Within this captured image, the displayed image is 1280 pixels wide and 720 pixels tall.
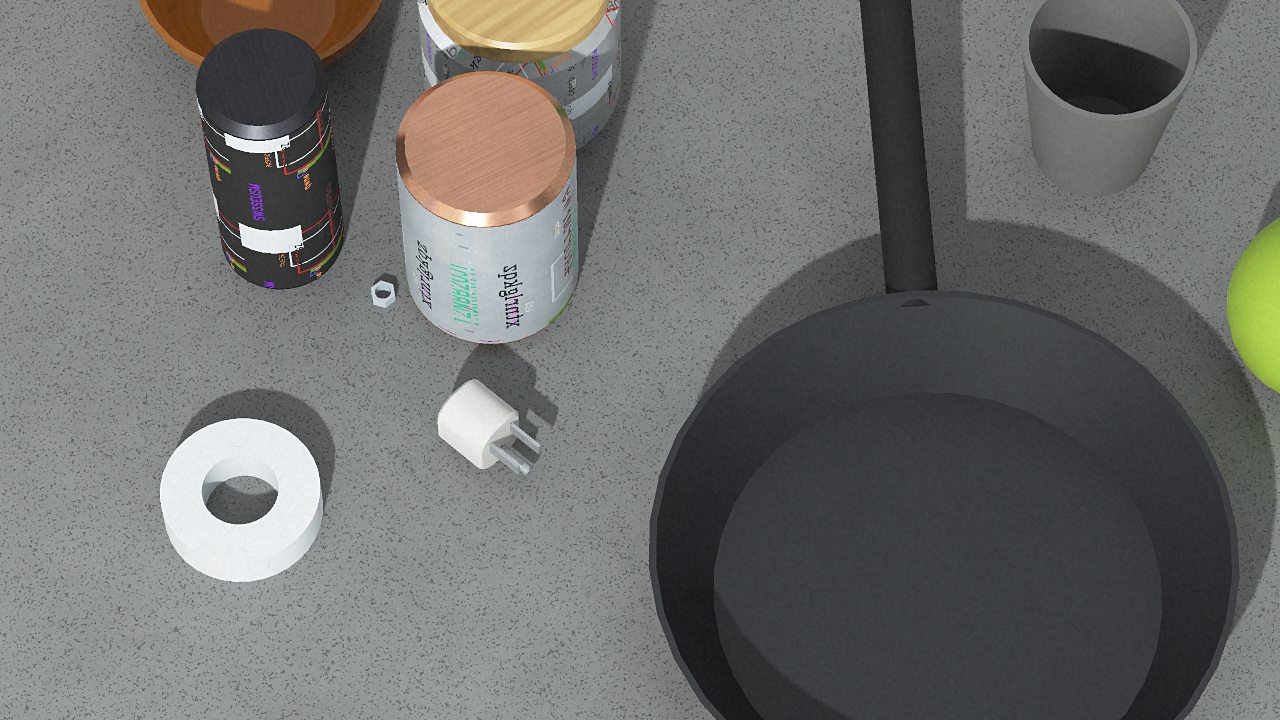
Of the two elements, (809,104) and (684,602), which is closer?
(684,602)

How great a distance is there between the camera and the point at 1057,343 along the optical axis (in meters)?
1.859

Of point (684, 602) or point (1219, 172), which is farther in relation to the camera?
point (1219, 172)

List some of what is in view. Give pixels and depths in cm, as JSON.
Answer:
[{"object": "plug", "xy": [483, 428], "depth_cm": 184.7}]

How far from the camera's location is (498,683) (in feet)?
5.992

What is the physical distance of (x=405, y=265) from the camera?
189.8 cm

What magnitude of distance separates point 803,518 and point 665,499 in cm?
7.0

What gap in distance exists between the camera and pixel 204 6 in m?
1.974

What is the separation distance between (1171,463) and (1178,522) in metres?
0.025

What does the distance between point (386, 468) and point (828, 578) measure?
0.192 metres

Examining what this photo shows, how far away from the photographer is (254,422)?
1.861 metres

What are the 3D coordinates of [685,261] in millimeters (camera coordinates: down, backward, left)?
(-42, -1919, -20)

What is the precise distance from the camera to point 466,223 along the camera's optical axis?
180.5cm

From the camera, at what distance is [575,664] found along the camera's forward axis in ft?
6.005

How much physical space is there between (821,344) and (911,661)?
13.9 centimetres

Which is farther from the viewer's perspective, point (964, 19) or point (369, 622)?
point (964, 19)

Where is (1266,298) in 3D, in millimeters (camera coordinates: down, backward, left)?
(-25, -1837, -259)

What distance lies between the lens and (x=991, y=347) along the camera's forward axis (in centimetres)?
187.0
